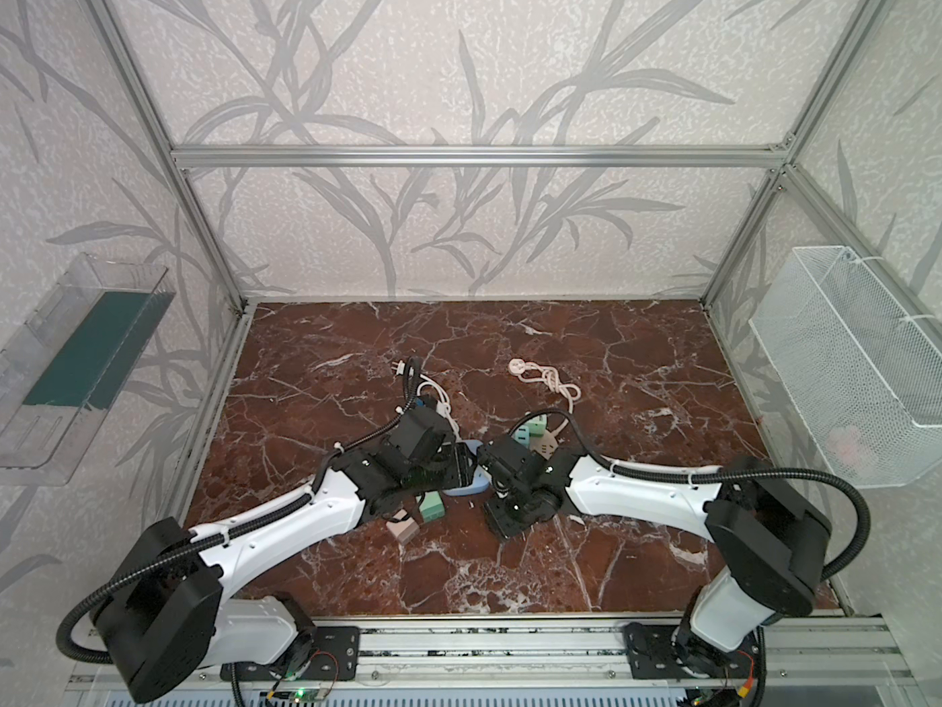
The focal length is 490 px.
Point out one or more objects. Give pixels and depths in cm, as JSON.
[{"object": "pink power strip cable", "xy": [528, 373], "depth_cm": 109.4}, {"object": "white wire mesh basket", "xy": [860, 407], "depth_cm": 80.1}]
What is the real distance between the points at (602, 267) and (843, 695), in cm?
88.8
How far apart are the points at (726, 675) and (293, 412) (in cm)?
87.4
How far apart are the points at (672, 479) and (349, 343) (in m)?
0.810
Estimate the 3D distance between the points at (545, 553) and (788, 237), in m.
0.796
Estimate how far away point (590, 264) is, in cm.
121.4
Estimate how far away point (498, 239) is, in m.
1.154
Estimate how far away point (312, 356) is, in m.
1.132
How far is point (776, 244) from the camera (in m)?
1.046
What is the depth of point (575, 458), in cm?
63.7
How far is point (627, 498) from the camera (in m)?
0.559
